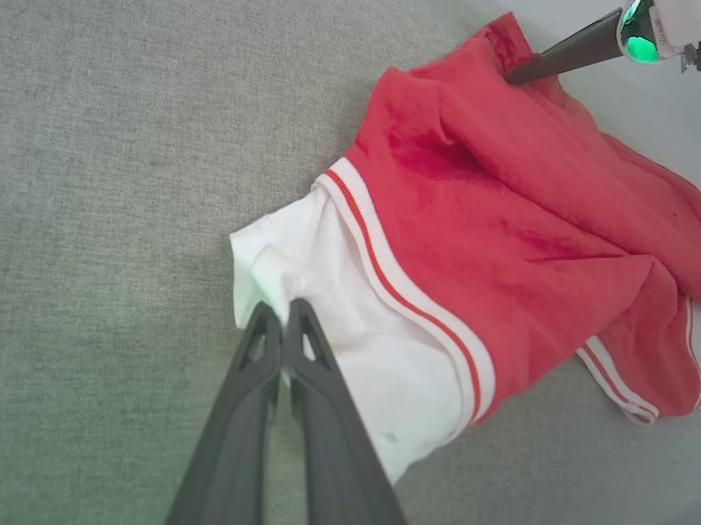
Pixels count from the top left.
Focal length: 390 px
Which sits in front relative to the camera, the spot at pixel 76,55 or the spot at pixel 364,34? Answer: spot at pixel 76,55
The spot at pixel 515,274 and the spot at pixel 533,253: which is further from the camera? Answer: spot at pixel 533,253
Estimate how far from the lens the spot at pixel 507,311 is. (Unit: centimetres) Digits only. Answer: 16.9
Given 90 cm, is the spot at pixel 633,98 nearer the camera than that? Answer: yes
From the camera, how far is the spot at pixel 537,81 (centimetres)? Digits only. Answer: 29.1
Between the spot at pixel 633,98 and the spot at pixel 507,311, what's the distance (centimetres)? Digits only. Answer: 38.5
